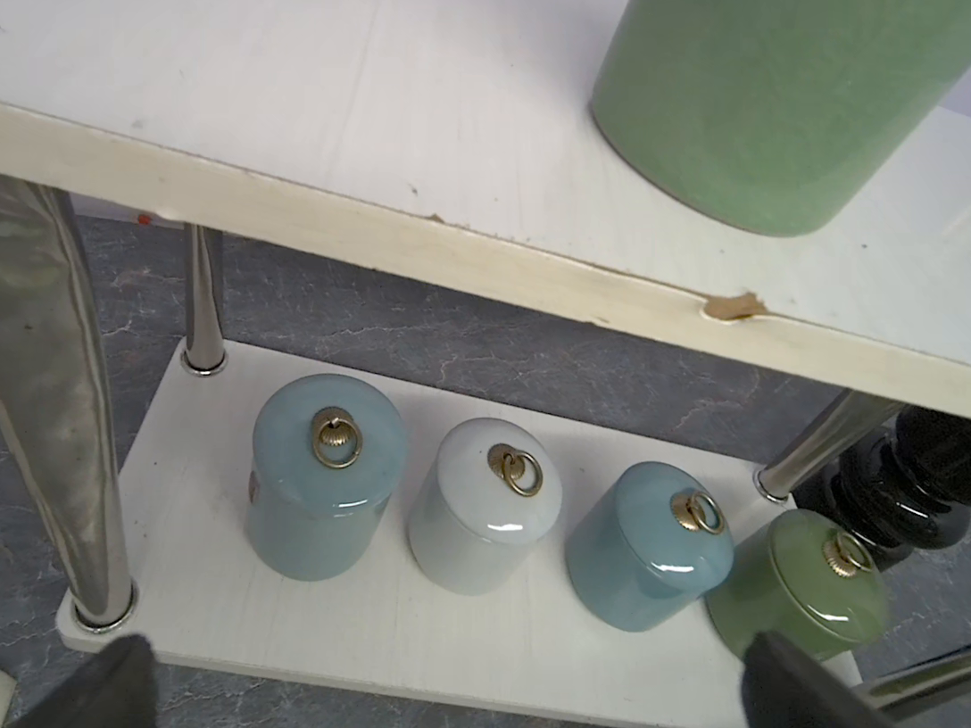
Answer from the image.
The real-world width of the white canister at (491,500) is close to 6.9 cm.
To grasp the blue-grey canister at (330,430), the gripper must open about 7.3 cm.
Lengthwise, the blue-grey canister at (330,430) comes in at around 10.9 cm.
